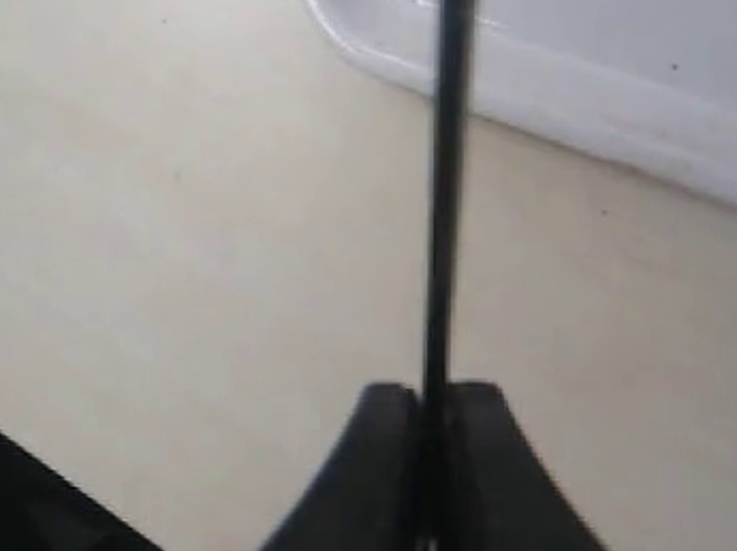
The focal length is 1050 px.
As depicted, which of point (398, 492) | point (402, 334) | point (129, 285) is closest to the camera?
point (398, 492)

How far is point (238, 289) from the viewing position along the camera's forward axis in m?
0.27

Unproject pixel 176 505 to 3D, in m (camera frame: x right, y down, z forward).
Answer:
(-0.050, 0.060, 0.291)

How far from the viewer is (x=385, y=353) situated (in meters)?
0.26

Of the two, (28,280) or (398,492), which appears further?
(28,280)

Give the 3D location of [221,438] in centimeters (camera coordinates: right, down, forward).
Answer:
(-3.8, 4.2, 28.1)

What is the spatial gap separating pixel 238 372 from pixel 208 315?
17mm

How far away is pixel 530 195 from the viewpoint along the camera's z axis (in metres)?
0.23

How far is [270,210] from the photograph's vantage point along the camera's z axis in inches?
10.47

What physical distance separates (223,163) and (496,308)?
0.269 ft

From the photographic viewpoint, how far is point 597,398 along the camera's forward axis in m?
0.23

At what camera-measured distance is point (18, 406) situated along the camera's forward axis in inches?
12.39

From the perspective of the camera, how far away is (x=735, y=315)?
0.704 feet

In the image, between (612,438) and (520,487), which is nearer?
(520,487)

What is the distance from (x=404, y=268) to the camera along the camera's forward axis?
0.820 ft

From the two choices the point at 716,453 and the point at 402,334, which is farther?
the point at 402,334

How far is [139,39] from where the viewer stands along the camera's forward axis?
0.28 meters

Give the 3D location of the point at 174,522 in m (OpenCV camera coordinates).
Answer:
(-0.051, 0.065, 0.292)

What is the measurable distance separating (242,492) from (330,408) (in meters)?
0.04

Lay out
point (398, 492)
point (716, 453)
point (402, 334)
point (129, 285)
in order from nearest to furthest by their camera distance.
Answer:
point (398, 492), point (716, 453), point (402, 334), point (129, 285)

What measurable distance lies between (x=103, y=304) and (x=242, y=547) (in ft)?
0.25

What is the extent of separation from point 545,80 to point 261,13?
3.09 inches

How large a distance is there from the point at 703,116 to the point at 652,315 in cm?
4.4
